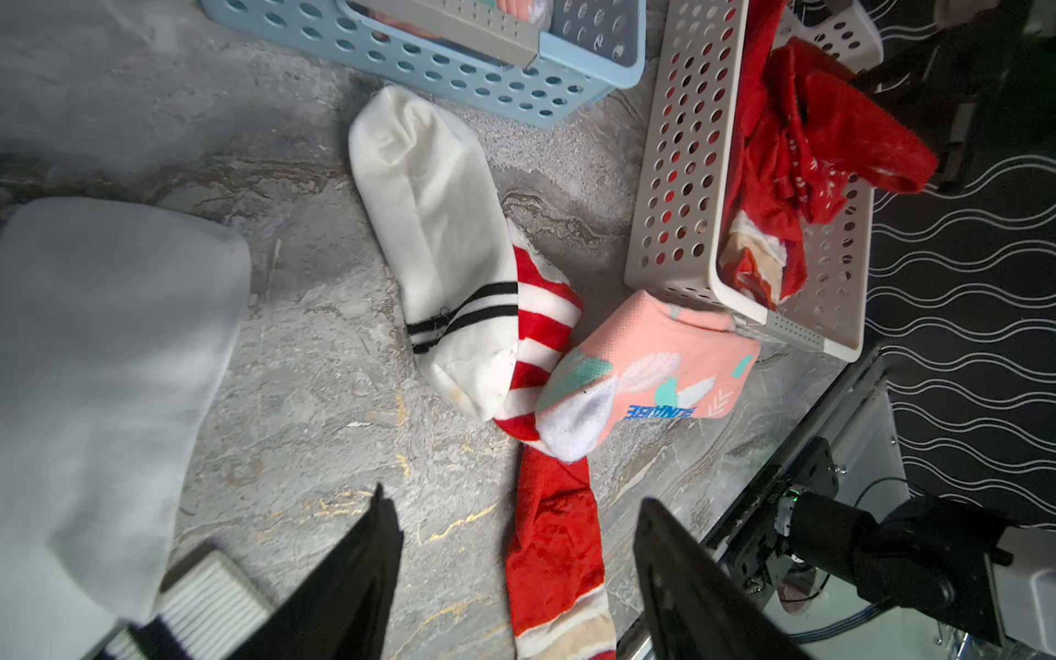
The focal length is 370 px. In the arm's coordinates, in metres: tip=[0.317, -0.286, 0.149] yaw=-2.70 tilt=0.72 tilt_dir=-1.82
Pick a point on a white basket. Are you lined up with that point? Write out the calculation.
White basket: pixel (680, 171)
Where the gripper would land, going straight down: (406, 421)
Gap right in the picture ≈ 0.176 m
Gap up in the picture ≈ 0.156 m
Picture right, in the arm's axes = (cos(yaw), sin(yaw)) = (cos(-2.70), sin(-2.70)) = (-0.904, -0.427)
Picture up, in the arm's axes = (-sin(yaw), cos(yaw)) = (0.427, -0.904)
Move = gap right × picture right + gap up × picture up = 0.176 × (-0.904, -0.427) + 0.156 × (0.427, -0.904) = (-0.092, -0.216) m
Goal = tip + move = (0.317, -0.286) + (-0.092, -0.216) = (0.225, -0.502) m
Length of the move = √((-0.092)² + (-0.216)²) = 0.235 m
Lined up (within 0.02 m)? 0.235 ≥ 0.02, so no
